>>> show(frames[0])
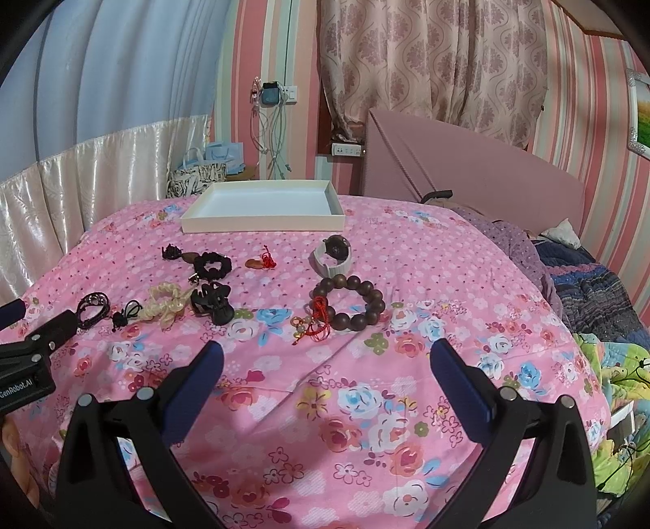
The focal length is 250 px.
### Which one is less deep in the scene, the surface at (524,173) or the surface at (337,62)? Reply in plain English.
I'd say the surface at (337,62).

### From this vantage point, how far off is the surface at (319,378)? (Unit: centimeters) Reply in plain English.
Approximately 21.5cm.

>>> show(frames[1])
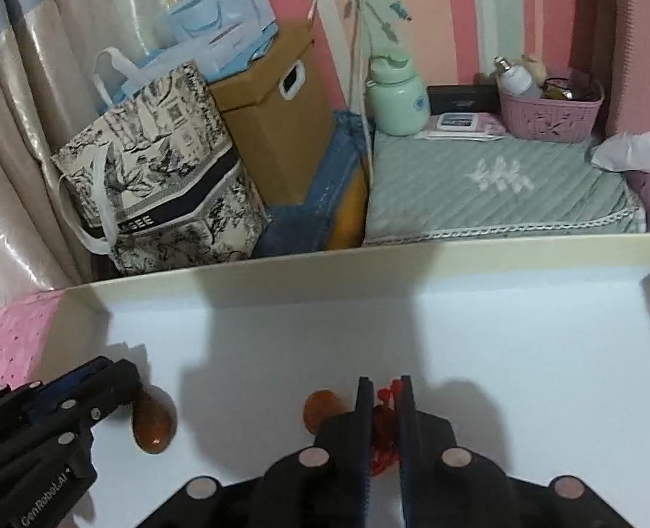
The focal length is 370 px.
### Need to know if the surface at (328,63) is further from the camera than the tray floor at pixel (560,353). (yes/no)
Yes.

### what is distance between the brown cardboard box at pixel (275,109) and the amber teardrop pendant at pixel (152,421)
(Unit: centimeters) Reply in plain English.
Approximately 50.0cm.

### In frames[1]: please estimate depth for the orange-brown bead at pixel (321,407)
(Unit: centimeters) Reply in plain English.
About 12.9cm from the camera.

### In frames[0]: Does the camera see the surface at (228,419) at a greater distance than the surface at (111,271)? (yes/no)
No.

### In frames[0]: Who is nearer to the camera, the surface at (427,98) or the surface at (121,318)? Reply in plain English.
It looks like the surface at (121,318) is nearer.

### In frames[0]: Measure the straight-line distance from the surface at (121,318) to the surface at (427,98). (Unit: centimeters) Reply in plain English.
It's about 140.7cm.

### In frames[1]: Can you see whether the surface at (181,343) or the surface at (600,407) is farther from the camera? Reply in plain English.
The surface at (181,343) is farther.

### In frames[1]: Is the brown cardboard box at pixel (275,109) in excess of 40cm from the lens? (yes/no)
Yes.

